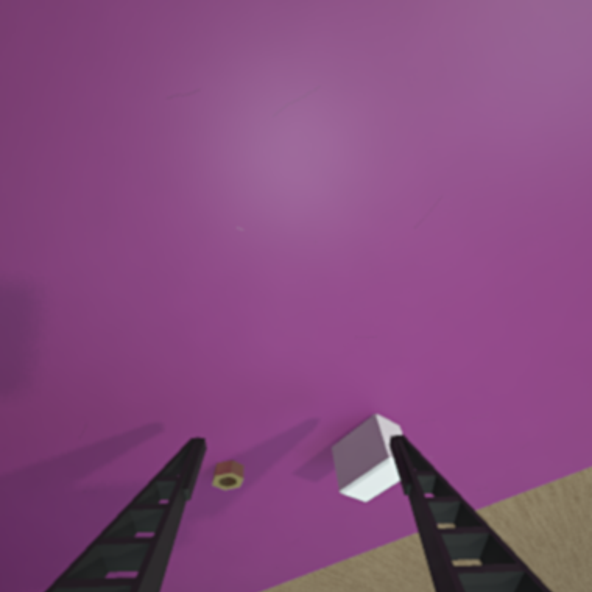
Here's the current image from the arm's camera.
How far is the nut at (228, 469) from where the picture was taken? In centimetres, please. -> ~18.9 cm.
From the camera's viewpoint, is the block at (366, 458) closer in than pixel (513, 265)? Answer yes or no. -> No.
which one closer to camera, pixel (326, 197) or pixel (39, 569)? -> Pixel (326, 197).
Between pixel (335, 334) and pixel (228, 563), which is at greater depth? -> Pixel (228, 563).
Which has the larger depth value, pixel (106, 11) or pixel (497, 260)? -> Pixel (497, 260).
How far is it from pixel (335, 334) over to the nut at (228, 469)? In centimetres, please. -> ~10.6 cm.
